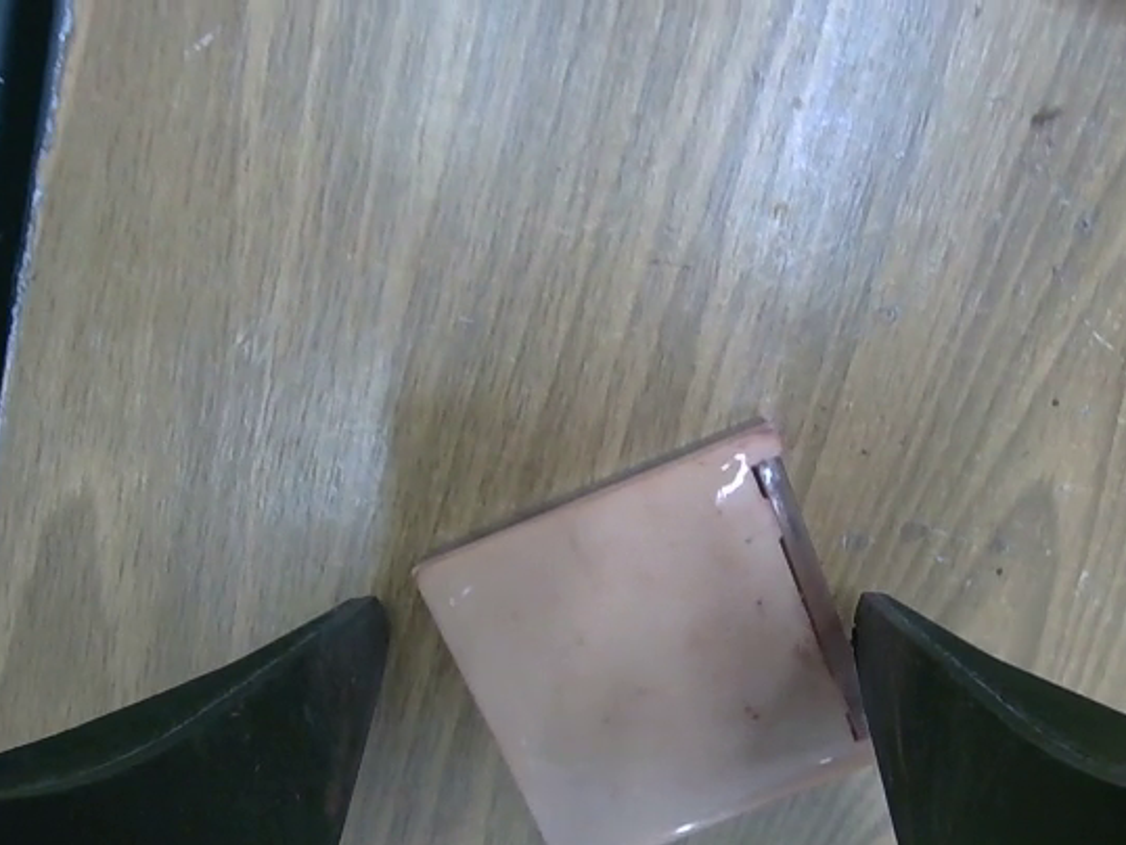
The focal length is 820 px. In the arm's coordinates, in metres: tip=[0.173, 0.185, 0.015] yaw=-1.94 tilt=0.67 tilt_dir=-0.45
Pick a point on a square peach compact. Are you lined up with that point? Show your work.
Square peach compact: pixel (645, 636)
Going straight down, the gripper lands at: (614, 614)
Error right in the image ≈ 0.005 m
Error up in the image ≈ -0.004 m
Image right, in the arm's axes = (cos(yaw), sin(yaw)) = (cos(-1.94), sin(-1.94)) = (-0.361, -0.933)
Image up, in the arm's axes = (-sin(yaw), cos(yaw)) = (0.933, -0.361)
Move = error right × image right + error up × image up = 0.005 × (-0.361, -0.933) + (-0.004) × (0.933, -0.361) = (-0.006, -0.003) m
Target = tip + move = (0.173, 0.185) + (-0.006, -0.003) = (0.167, 0.182) m
Length of the move = √((-0.006)² + (-0.003)²) = 0.007 m
Lined up (within 0.02 m)? 0.007 < 0.02, so yes
